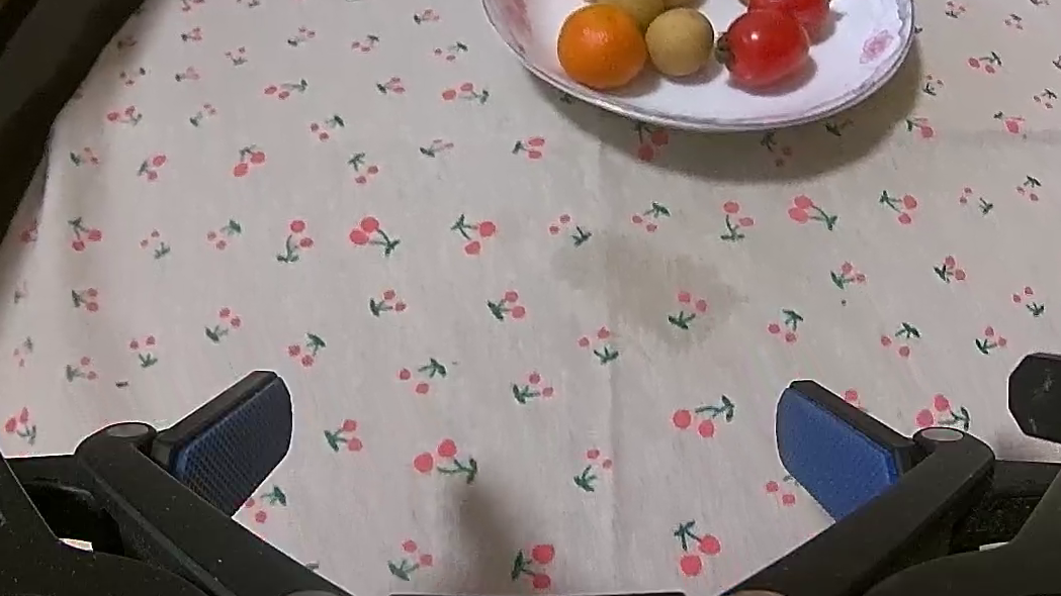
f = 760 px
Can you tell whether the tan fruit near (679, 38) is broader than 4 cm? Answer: no
